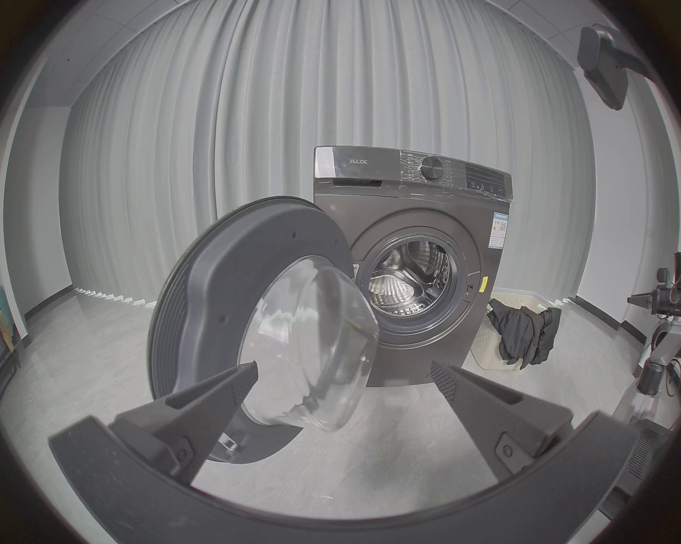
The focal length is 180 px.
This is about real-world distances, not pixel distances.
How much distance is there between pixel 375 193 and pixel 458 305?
0.447 metres

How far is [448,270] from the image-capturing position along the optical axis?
549 millimetres

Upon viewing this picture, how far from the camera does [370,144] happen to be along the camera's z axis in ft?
2.781

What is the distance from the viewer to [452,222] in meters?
0.456

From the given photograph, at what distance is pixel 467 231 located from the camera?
46.2 cm

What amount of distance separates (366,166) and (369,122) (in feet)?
2.197

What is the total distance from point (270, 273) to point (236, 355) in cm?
9.6

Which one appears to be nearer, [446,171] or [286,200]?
[286,200]

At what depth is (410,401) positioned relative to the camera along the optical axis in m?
0.610

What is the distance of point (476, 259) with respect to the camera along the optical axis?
0.488 metres

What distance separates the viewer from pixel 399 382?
2.163 ft

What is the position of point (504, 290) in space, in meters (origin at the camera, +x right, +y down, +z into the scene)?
(0.897, 0.102, 0.797)

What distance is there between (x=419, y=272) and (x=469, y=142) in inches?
33.65

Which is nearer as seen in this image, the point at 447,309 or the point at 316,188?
the point at 316,188

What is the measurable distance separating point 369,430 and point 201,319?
0.671m

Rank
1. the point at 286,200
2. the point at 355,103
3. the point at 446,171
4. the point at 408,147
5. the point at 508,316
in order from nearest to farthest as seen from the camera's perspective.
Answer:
the point at 286,200
the point at 446,171
the point at 508,316
the point at 355,103
the point at 408,147

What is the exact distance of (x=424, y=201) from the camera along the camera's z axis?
0.434 metres

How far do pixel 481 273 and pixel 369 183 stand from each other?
445mm

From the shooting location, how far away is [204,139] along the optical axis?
2.471ft

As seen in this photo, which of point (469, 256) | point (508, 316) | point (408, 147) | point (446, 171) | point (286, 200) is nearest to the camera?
point (286, 200)

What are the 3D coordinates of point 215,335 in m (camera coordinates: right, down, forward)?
(-0.112, 0.057, 0.141)

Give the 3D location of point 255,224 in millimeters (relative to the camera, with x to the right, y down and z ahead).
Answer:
(-85, -47, 173)

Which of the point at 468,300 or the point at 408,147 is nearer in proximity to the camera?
the point at 468,300
